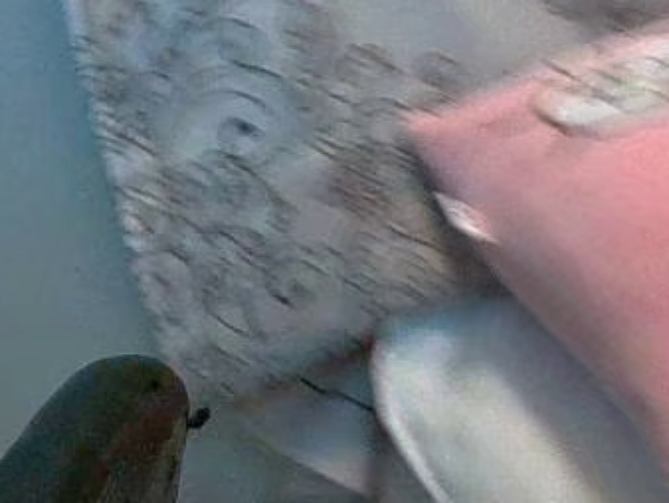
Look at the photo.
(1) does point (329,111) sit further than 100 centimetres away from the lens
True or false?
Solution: false
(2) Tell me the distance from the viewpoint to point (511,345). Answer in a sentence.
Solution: It's about 42.7 centimetres away.
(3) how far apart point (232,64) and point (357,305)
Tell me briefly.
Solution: Best guess: 14.3 centimetres.
